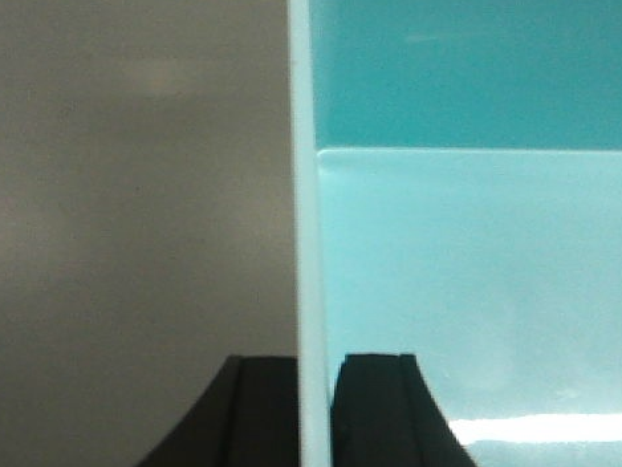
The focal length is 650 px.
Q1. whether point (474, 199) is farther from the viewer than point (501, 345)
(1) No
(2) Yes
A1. (2) Yes

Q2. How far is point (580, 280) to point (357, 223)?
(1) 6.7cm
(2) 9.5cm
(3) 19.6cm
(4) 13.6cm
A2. (2) 9.5cm

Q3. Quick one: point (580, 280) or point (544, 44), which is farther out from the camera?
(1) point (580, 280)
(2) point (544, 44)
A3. (1) point (580, 280)

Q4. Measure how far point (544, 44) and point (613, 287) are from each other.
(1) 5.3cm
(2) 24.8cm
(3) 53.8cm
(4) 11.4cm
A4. (4) 11.4cm

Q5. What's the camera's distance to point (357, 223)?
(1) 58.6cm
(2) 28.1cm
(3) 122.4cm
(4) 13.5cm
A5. (2) 28.1cm

